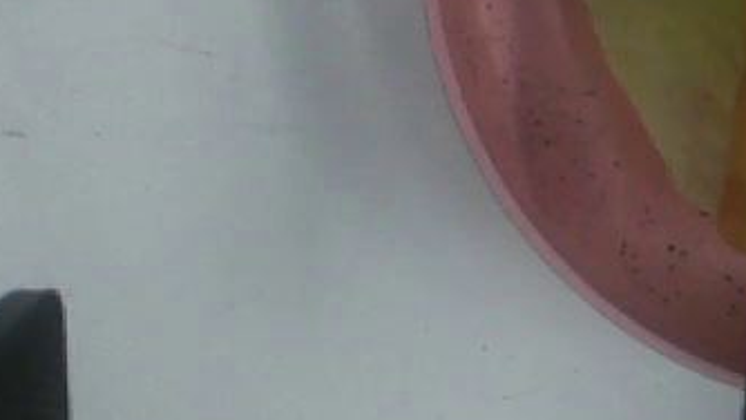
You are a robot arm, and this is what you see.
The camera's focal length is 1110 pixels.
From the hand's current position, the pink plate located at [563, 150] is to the right.
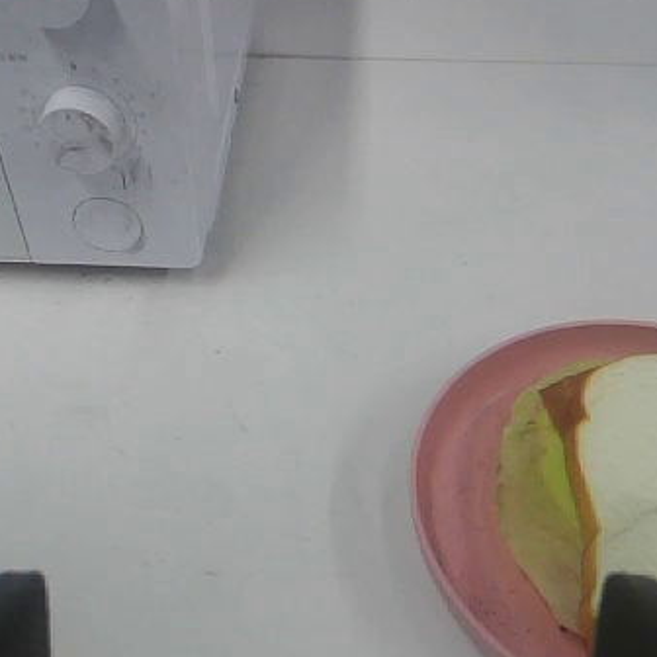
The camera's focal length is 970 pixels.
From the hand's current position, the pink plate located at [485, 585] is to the right.
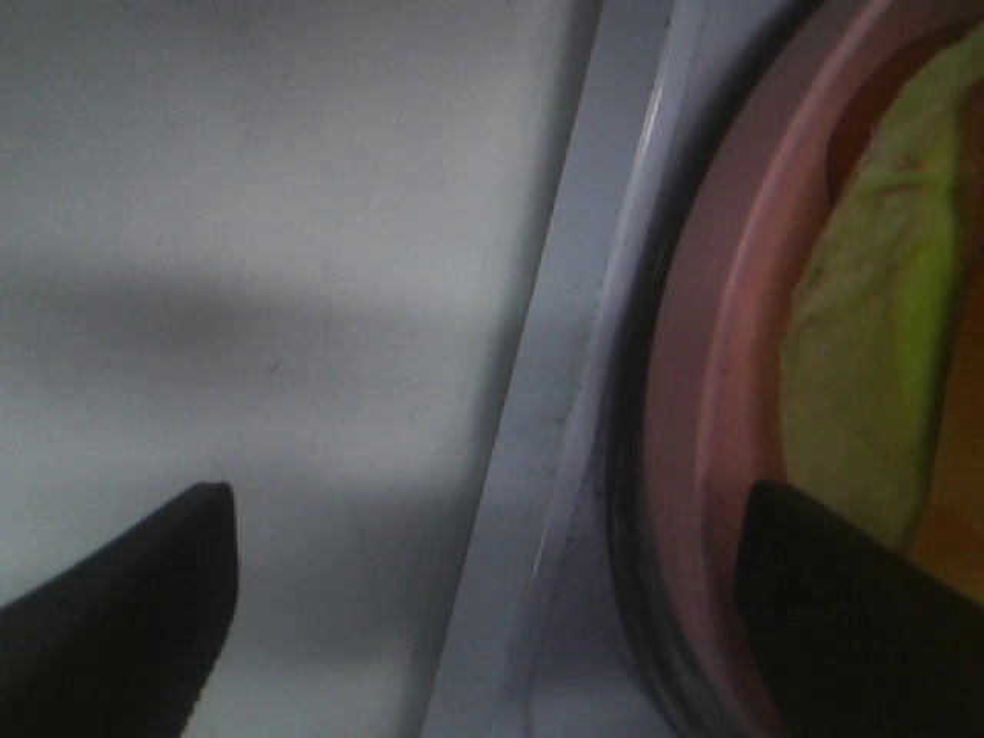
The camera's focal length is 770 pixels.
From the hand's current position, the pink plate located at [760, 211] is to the right.
